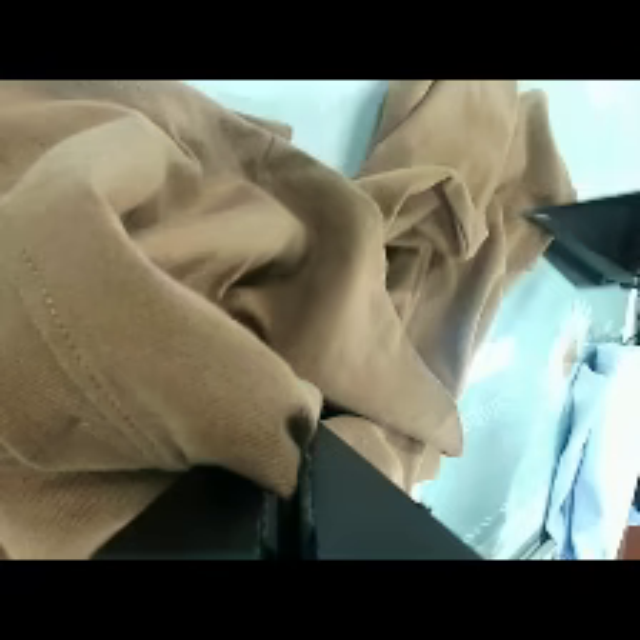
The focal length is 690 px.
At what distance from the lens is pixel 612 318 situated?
70.5 centimetres

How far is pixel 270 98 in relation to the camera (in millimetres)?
280

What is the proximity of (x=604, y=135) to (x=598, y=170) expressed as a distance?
0.028 m

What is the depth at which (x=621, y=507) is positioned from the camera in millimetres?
717

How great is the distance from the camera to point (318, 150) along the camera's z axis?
306 mm

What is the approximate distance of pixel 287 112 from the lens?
0.288 meters

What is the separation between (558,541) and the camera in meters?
0.680

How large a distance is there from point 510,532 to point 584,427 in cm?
15.4

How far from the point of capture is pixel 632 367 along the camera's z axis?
71.1 cm

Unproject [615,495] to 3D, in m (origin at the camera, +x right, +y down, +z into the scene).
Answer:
(0.326, 0.169, 0.704)

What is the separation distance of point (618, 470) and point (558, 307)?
0.235m

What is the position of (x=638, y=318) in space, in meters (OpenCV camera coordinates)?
(0.385, -0.014, 0.776)

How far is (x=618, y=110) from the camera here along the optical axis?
598mm

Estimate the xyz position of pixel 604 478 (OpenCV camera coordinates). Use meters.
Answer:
(0.303, 0.146, 0.680)

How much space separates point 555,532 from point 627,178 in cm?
34.9

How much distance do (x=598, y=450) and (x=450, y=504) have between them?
27.3 cm

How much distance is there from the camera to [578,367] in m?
0.650

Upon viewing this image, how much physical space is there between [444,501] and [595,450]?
11.06 inches
